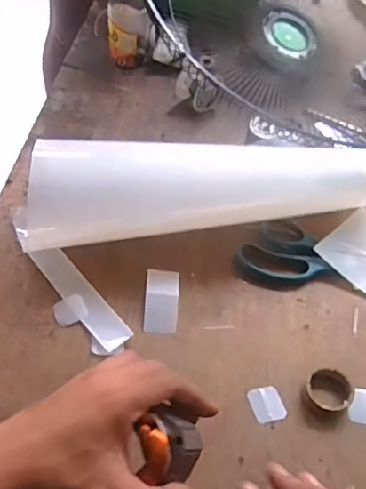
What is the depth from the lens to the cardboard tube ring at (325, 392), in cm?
45.1
